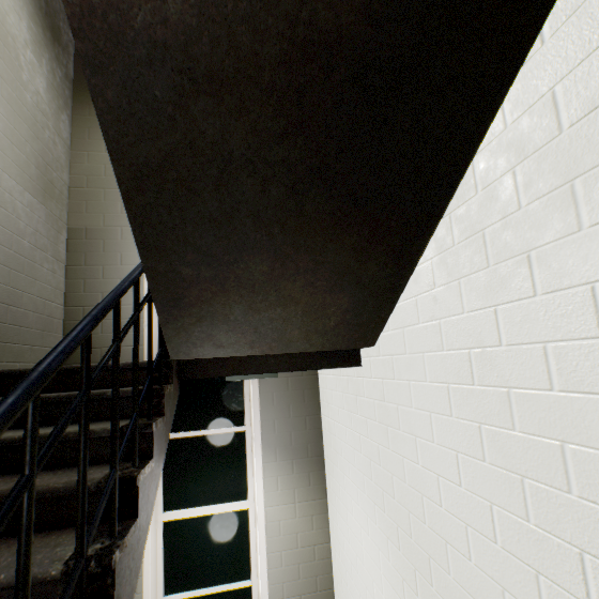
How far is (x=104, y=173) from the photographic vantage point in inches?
175

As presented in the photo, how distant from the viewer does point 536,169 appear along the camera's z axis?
1.22 meters

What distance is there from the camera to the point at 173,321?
6.77 ft

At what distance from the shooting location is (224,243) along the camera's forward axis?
168cm

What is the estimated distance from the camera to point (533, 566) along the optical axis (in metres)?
1.25

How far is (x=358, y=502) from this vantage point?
3.07 m

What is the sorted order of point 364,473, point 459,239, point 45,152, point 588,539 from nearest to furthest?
point 588,539
point 459,239
point 364,473
point 45,152

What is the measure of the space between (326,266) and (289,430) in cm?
296

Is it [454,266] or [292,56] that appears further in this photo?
[454,266]

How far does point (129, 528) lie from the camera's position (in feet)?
4.42

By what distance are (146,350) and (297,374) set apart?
187cm

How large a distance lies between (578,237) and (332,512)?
3996 millimetres

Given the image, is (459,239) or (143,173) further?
(459,239)

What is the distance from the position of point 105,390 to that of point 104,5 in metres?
1.84

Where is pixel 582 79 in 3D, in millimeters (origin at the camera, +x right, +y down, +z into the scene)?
(865, -669, 1063)

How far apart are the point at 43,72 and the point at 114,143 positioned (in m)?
3.86

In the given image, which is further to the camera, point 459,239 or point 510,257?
point 459,239

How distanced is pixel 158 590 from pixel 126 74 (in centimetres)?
493

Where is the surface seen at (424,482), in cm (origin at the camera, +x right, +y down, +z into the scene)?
(74, 109, 198)

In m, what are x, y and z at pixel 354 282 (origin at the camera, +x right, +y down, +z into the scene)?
(0.33, -0.10, 2.05)

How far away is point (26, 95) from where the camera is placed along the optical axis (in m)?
3.49

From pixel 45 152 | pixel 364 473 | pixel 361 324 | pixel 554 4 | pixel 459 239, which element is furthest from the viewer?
pixel 45 152

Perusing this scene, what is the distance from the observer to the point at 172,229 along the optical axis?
1579mm
